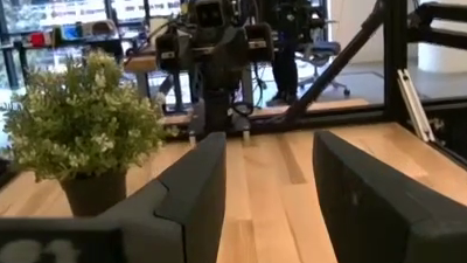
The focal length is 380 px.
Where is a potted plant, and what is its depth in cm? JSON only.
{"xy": [84, 130], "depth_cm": 41.9}
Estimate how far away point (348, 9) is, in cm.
421.5
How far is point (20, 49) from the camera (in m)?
4.075
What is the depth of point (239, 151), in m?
0.697
